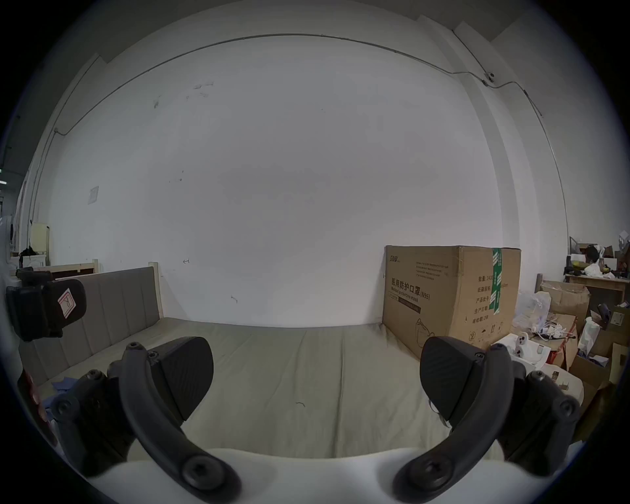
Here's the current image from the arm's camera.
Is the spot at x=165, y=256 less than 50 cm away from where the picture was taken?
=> No.
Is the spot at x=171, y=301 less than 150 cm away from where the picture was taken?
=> Yes.
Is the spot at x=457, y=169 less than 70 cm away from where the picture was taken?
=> No.
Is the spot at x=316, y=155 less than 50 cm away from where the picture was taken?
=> No.
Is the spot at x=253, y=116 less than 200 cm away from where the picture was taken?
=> Yes.
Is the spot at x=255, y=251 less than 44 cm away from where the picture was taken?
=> No.
